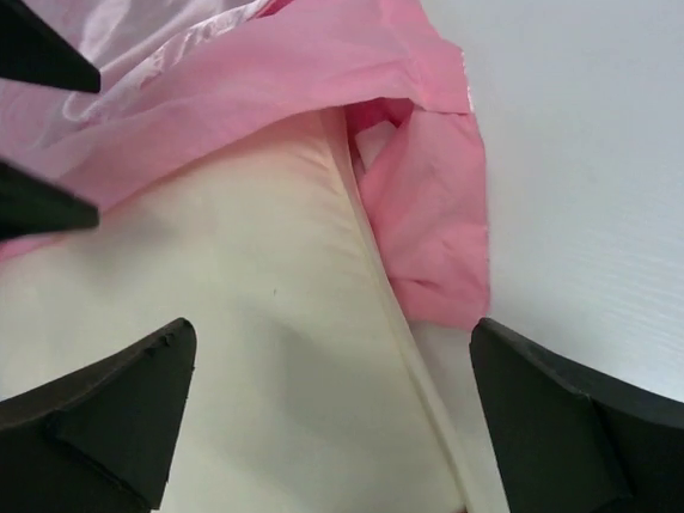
- how far away is the pillow located at x=249, y=325 from the camera in this shot
I need it in millimetres. No need to be exact.
- Approximately 236mm
- Is the spot at pixel x=172, y=364 farther from the camera than the spot at pixel x=228, y=385, or is it the other way around?
- The spot at pixel x=228, y=385
- Camera-to-spot at pixel x=130, y=335 range (millimetres)? No need to be exact.
- Approximately 256mm
- What's the z-distance of the spot at pixel x=399, y=339 from the camera (millimetres)? No need to be exact.
- Approximately 226mm
- What depth does the camera see the spot at pixel x=276, y=285 at (millimetres)? No need to be exact.
- Approximately 238mm
- Give me the direct distance from the spot at pixel x=353, y=233 to the pillow located at x=249, y=325. I need it in millimetres. No need to be exact.
- Approximately 70mm
- Based on this photo, what's the distance between the spot at pixel x=228, y=385 and the spot at pixel x=208, y=242 (millimetres)? No need to be exact.
- Approximately 77mm
